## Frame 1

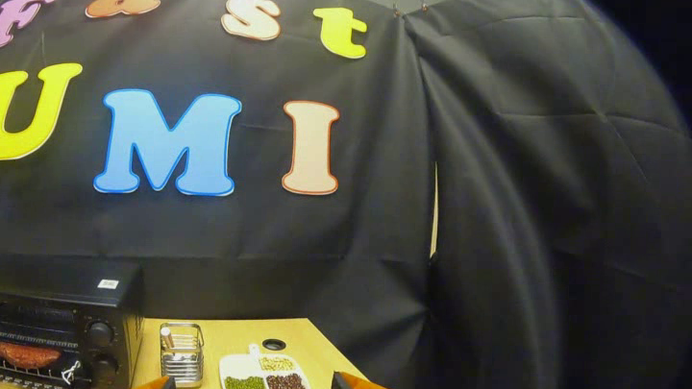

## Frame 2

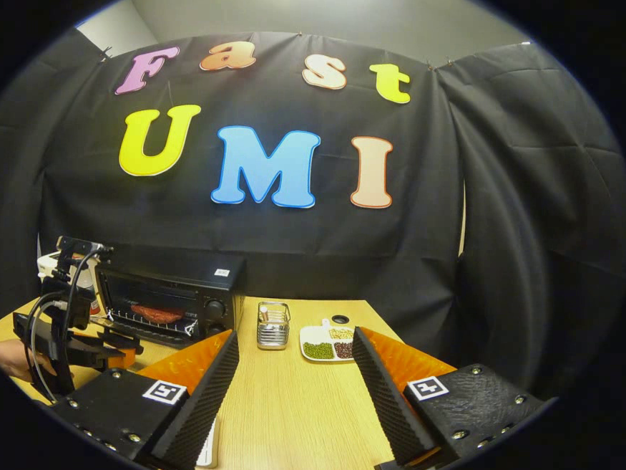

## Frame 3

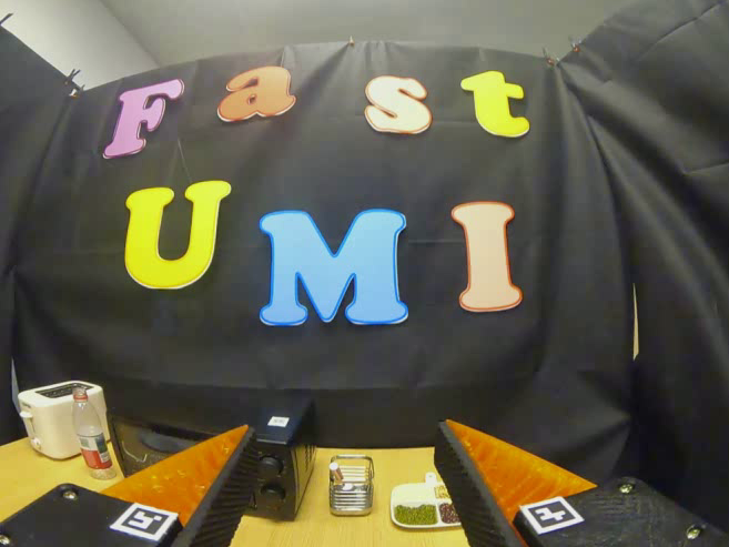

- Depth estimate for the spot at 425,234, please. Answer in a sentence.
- The spot at 425,234 has a depth from the camera of 33.0 inches.
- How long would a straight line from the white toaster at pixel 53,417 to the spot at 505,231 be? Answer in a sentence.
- The estimated distance from the spot at 505,231 to the white toaster at pixel 53,417 is 44.6 inches.
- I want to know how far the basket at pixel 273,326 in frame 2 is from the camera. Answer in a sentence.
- The basket at pixel 273,326 in frame 2 is at a depth of 19.6 inches.
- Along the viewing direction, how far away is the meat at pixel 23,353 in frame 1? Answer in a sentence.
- From the lens, the meat at pixel 23,353 in frame 1 is about 7.8 inches away.
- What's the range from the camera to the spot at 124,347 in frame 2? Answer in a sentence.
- The photo places the spot at 124,347 in frame 2 at a depth of 8.7 inches.
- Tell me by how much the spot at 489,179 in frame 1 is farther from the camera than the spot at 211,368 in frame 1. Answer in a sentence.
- Relative to the spot at 211,368 in frame 1, the spot at 489,179 in frame 1 is further back by 14.9 inches.
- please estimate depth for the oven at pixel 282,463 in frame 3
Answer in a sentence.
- The distance between the lens and the oven at pixel 282,463 in frame 3 is 17.3 inches.
